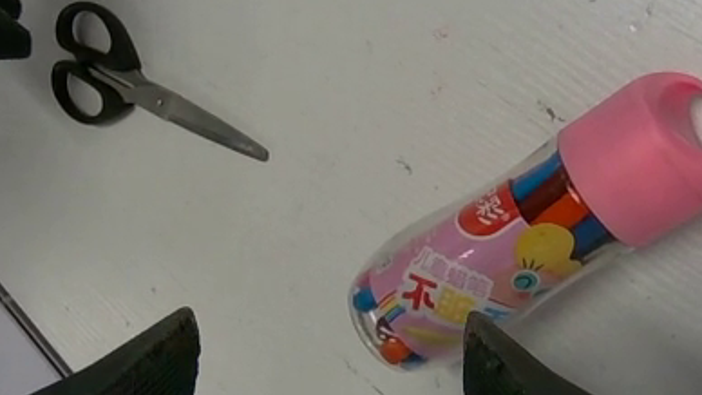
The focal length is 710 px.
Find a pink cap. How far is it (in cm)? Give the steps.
Location: (634, 154)
Edges: (618, 91), (692, 216)
Size in pixels = √((692 − 618)² + (216 − 91)²) = 145 px
Real size ≈ 4.0 cm
Distance from the camera = focal length × real size / size in pixels = 710 × 4.0 / 145 = 19.6 cm
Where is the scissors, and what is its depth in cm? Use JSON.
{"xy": [111, 71], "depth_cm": 37.2}
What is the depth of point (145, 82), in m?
0.362
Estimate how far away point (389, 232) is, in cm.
29.2
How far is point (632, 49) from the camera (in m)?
0.225
